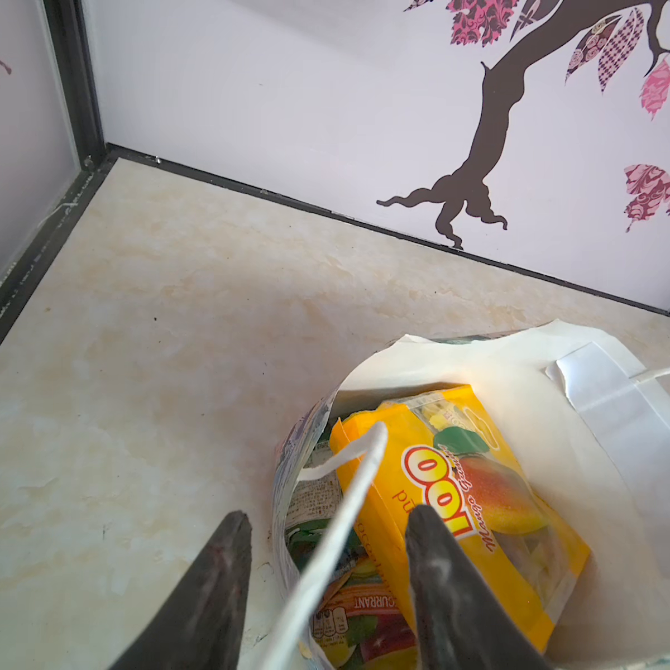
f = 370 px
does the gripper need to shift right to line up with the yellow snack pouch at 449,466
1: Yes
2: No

1

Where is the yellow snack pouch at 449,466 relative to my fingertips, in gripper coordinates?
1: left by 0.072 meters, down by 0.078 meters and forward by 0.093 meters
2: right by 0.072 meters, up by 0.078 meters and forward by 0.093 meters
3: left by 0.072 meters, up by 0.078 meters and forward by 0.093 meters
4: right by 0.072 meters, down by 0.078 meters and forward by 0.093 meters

4

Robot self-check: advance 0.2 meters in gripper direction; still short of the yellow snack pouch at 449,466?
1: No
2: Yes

1

